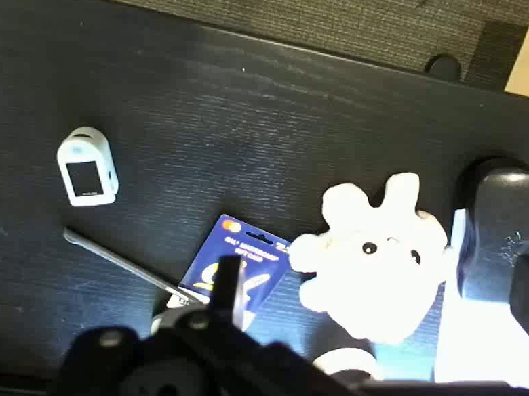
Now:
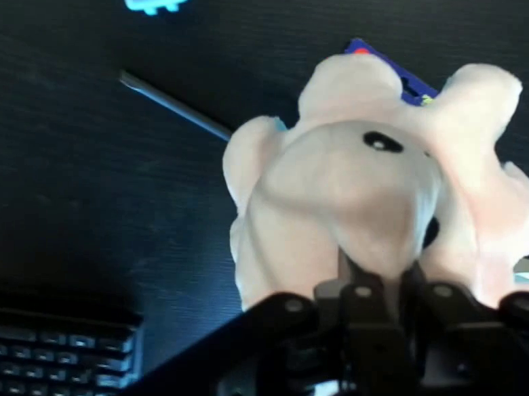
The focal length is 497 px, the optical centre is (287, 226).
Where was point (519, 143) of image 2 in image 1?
hidden
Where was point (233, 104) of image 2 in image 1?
[147, 250]
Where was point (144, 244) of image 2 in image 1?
[73, 335]
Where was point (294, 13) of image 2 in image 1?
[194, 199]
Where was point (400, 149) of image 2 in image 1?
hidden
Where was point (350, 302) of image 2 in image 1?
on the gripper
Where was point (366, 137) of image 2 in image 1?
hidden
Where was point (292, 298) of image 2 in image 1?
on the gripper
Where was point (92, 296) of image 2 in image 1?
[28, 369]
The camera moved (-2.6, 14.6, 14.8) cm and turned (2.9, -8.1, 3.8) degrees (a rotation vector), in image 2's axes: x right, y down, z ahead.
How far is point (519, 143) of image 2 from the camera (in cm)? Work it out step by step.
Same point in image 1: hidden, so can't triangulate
Depth ≈ 38.3 cm
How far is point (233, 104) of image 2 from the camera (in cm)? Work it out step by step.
Same point in image 1: (147, 250)
Lens distortion: small
Without the rotation = (147, 250) rotated by (-2.9, 8.1, -3.8) degrees = (223, 281)
Parallax in y = 281 - 104 = 177 px
Pixels from centre = 281 - 226 = 55 px
Depth = (focal length × move down - pixels from centre × move ahead) / parallax = (497 × 14.6 - 55 × 14.8) / 177 = (7256.2 - 814) / 177 = 6442.2 / 177 = 36.4 cm
